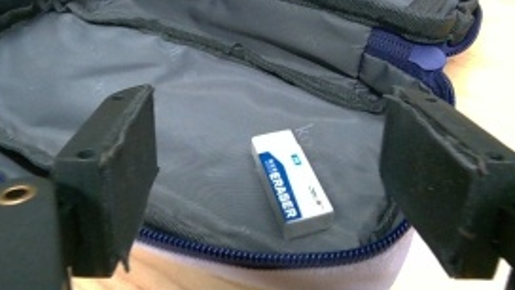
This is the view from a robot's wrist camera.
The actual length of the white eraser is close to 4.3 centimetres.
To fit around the white eraser, the fingers should spread 1.9 centimetres.
